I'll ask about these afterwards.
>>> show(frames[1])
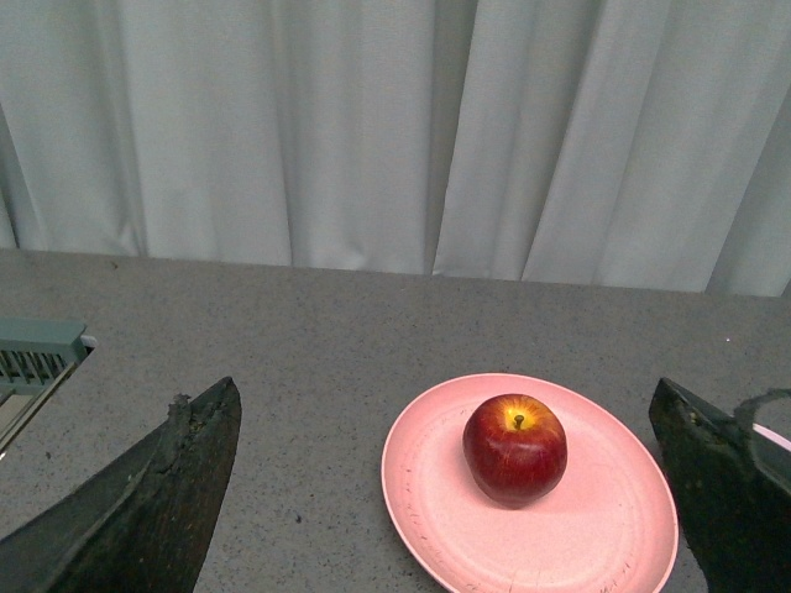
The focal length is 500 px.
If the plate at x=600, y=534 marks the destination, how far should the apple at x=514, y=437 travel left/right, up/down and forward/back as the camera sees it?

right: 6.9 centimeters, down: 7.8 centimeters, forward: 1.5 centimeters

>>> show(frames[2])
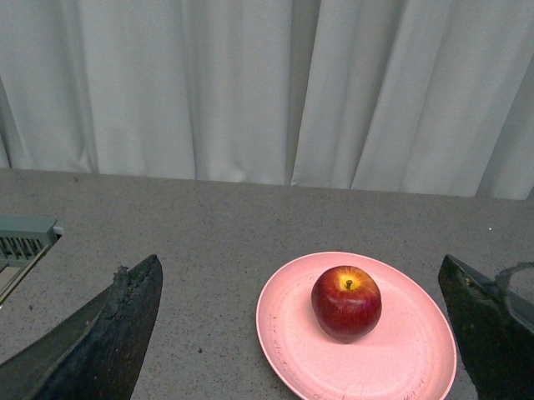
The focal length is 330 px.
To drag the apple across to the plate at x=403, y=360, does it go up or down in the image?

down

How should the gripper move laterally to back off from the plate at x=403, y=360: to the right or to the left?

left

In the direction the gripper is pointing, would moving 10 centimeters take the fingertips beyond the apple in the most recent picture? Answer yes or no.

no

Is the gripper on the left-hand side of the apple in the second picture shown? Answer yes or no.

yes

